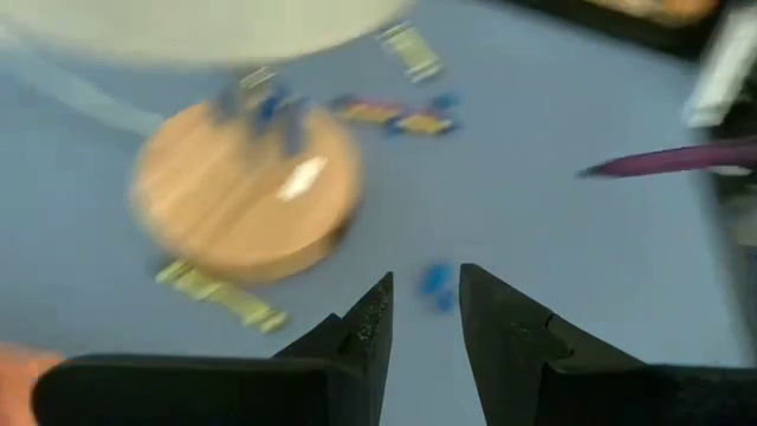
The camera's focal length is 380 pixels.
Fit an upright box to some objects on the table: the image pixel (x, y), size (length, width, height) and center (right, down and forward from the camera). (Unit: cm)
1. round wooden board: [207, 192]; [13.8, 12.2, 3.3]; [-8.4, -1.3, 26.2] cm

